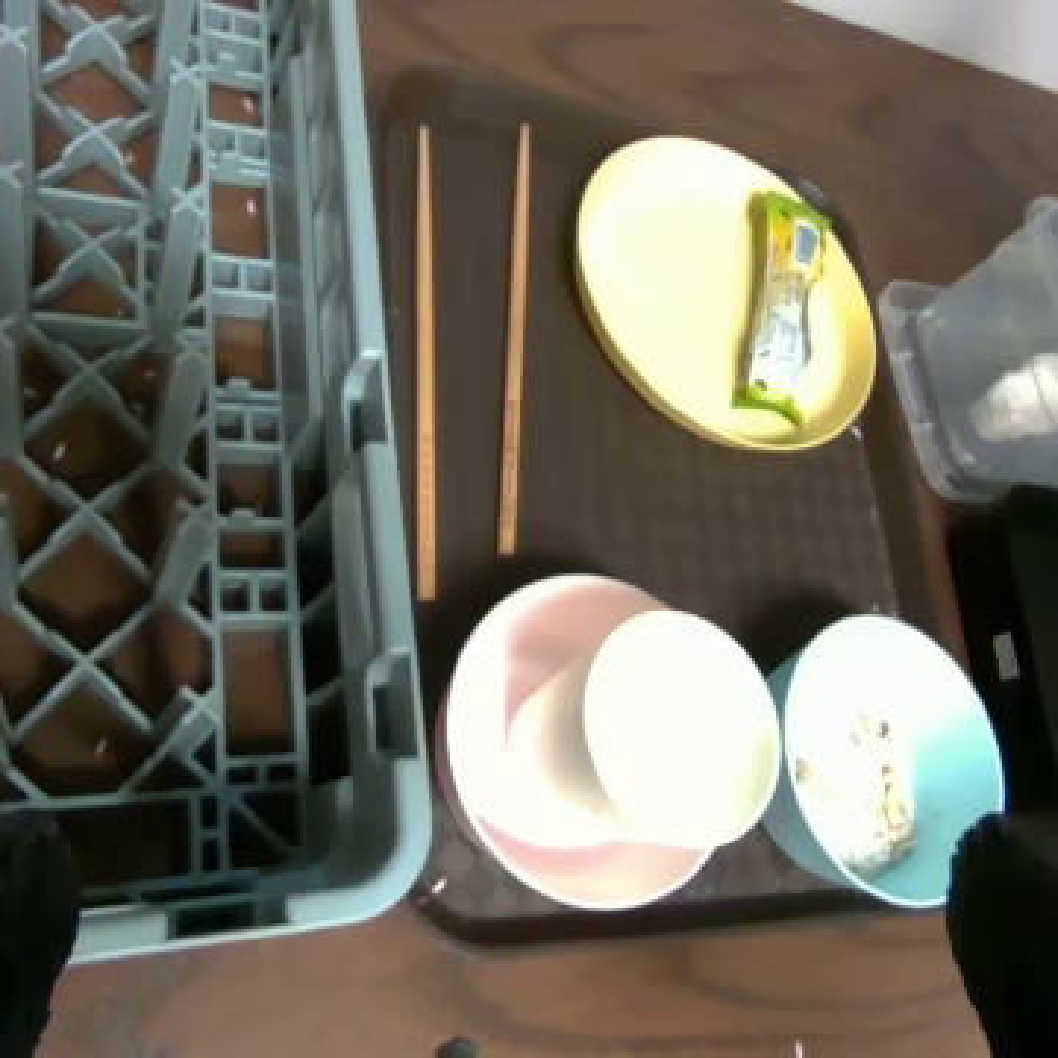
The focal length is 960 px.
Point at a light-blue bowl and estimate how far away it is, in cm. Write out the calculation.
Position in the image: (868, 662)
Opposite edges: (879, 896), (891, 620)
Span in the image = √((891 − 879)² + (896 − 620)²) = 276 px
Physical span ≈ 11.9 cm
Depth = focal length × physical span / span in the image = 960 × 11.9 / 276 = 41.4 cm
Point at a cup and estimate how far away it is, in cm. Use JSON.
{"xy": [648, 733], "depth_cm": 30.8}
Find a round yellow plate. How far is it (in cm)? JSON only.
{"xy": [665, 210], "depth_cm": 51.3}
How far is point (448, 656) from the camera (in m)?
0.38
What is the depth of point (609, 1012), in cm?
36.2
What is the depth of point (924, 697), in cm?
44.2
